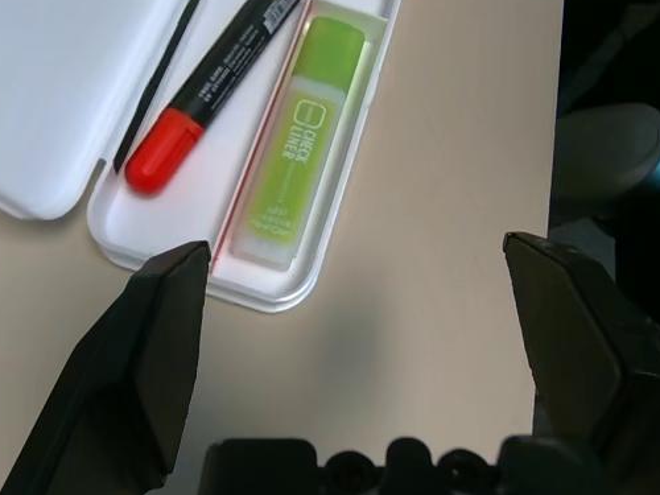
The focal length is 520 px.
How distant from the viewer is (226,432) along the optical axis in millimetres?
179

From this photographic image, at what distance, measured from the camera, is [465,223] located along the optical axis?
0.23 meters

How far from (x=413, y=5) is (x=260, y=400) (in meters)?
0.20

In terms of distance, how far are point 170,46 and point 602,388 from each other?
0.20 m

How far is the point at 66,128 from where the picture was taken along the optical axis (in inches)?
7.08

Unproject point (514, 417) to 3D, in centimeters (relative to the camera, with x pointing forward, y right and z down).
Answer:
(20.2, 7.1, 6.6)

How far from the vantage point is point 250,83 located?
8.77 inches

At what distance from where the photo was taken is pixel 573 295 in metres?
0.09

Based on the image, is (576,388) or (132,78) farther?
(132,78)

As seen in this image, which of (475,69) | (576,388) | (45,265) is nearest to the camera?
(576,388)

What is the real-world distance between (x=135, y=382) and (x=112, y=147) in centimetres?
14.1

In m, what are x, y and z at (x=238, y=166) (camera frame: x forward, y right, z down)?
(0.210, -0.037, -0.033)

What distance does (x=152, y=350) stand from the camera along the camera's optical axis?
0.09m

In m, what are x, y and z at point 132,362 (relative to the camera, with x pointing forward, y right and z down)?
(0.079, -0.030, 0.018)

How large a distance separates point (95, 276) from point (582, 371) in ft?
0.52

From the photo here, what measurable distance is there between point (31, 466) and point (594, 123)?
0.45 metres

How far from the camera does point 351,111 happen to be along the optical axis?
0.23m

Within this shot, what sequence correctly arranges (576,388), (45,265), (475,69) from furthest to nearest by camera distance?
(475,69)
(45,265)
(576,388)

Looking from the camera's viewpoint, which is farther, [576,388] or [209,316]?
[209,316]

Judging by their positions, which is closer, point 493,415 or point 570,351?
point 570,351

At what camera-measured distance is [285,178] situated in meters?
0.20

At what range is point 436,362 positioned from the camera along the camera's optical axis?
20.3 centimetres

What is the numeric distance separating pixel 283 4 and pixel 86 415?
203mm
